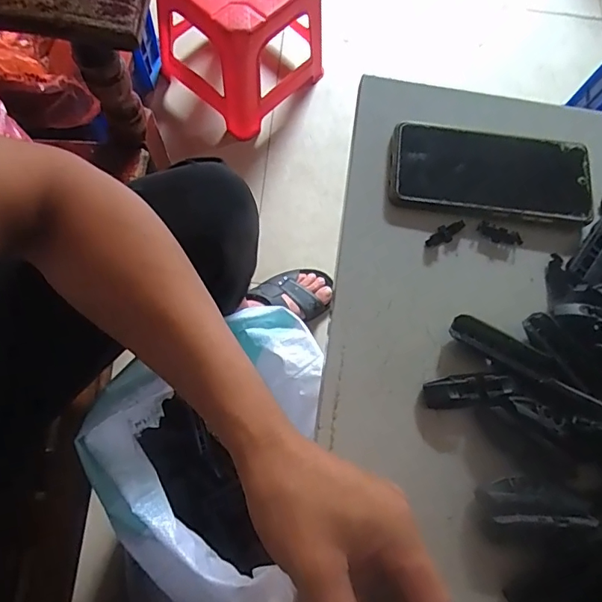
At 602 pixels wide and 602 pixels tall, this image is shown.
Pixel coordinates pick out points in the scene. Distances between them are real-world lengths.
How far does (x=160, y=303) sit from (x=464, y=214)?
0.813ft

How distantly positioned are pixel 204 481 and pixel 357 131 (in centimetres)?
50.5

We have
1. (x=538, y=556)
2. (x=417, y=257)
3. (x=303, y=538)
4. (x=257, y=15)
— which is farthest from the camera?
(x=257, y=15)

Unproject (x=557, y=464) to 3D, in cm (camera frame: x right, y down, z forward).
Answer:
(17.5, 11.1, 33.8)

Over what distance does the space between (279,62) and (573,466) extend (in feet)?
3.25

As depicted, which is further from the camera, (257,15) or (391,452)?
(257,15)

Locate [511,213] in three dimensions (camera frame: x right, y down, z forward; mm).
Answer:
(169, -71, 388)

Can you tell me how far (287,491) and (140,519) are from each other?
243mm

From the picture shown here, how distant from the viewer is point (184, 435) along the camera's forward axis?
67.9 centimetres

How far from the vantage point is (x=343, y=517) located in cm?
25.7

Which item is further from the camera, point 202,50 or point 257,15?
point 202,50

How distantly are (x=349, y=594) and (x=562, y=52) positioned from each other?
4.246ft

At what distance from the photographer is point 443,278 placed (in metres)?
0.38

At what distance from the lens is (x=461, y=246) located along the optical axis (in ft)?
1.28

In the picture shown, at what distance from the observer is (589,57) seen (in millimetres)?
1135

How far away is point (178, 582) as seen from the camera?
1.566 ft

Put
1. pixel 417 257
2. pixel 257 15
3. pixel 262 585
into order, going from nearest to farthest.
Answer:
1. pixel 417 257
2. pixel 262 585
3. pixel 257 15

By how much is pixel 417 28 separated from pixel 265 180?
0.50m

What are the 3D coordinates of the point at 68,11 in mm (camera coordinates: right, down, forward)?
(-230, -287, 455)

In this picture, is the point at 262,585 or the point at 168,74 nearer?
the point at 262,585

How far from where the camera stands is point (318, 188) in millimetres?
989

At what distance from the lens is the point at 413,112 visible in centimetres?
40.5

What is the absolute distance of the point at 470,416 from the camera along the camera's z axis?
0.35 metres
